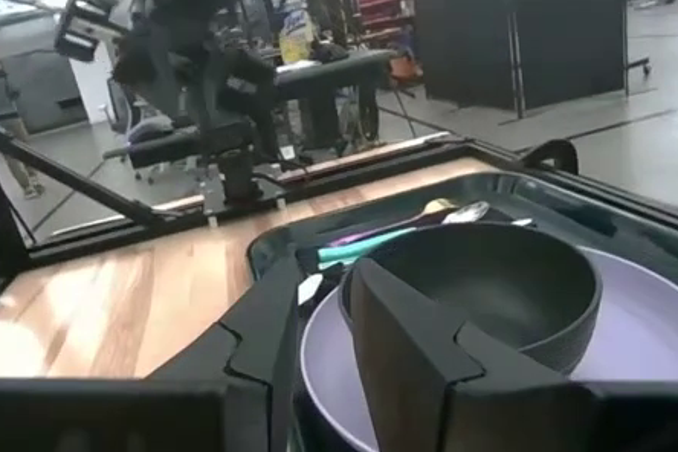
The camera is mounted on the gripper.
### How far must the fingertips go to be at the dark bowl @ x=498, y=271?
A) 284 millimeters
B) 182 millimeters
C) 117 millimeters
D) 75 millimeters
A)

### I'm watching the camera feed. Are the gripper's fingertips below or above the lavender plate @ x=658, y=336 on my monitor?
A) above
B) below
A)

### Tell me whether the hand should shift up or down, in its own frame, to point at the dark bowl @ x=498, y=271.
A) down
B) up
A)

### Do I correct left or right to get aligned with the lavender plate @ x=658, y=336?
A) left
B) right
B)

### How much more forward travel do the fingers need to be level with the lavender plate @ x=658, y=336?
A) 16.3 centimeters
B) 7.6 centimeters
A)

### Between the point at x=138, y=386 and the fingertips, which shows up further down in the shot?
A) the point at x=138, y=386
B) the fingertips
A)

